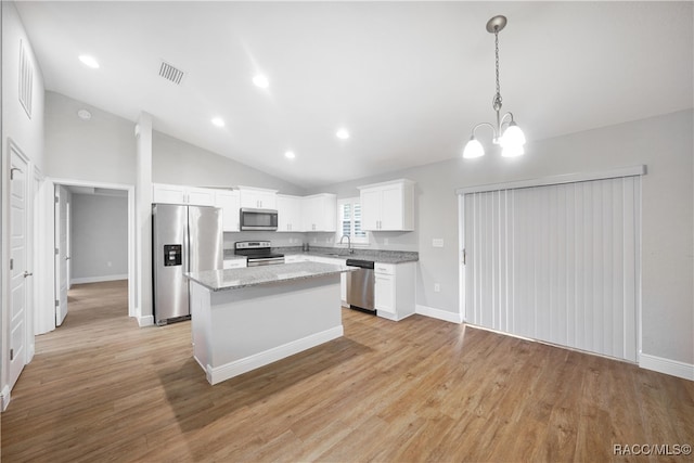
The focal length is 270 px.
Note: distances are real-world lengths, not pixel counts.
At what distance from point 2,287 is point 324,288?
268 cm

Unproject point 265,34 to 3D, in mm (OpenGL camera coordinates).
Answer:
(-717, 1729, -2381)

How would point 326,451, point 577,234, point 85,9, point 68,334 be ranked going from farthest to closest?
point 68,334 > point 577,234 > point 85,9 > point 326,451

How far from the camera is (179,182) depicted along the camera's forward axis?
16.3 ft

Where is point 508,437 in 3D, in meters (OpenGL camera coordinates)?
(1.08, -1.38, -1.82)

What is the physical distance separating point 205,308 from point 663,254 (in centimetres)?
441

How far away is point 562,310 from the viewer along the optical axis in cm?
321

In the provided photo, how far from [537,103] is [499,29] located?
3.49 ft

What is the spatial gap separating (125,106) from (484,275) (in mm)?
5800

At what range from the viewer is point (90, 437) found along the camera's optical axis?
183 centimetres

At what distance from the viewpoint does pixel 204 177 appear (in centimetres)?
521

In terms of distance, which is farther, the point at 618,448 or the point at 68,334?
the point at 68,334

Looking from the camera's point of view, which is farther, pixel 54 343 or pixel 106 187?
pixel 106 187

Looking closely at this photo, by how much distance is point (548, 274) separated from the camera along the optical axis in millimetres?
3301

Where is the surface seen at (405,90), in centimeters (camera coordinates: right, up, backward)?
(61, 148, -286)

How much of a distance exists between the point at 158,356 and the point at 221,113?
3.20m

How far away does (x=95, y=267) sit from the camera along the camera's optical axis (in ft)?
24.4

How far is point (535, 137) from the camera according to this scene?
128 inches

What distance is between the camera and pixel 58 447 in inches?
68.6

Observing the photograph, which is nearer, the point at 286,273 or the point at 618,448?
the point at 618,448

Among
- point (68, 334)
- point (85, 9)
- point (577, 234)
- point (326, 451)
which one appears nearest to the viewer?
point (326, 451)

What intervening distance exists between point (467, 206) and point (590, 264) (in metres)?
1.53

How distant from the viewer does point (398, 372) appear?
2.66m
